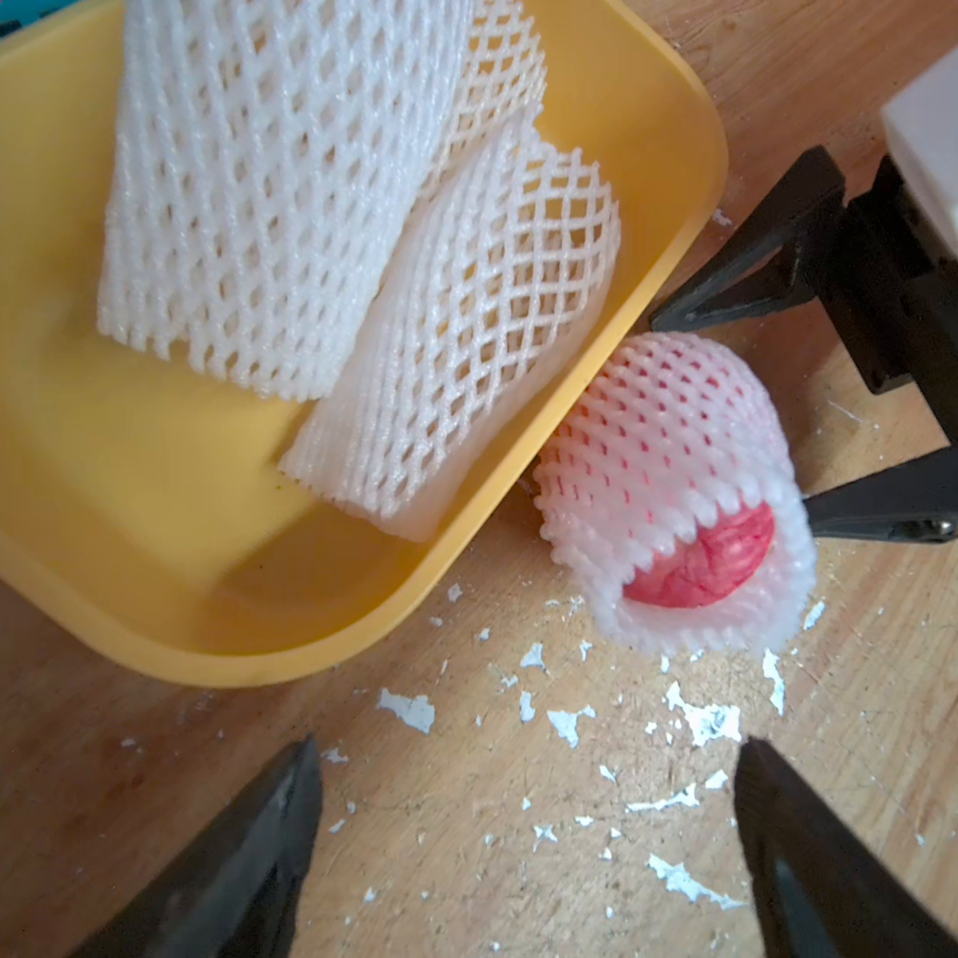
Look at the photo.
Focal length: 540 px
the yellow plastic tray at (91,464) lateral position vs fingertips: left 135 millimetres
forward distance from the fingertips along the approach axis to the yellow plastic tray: 86 millimetres
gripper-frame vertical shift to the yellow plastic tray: up 13 millimetres
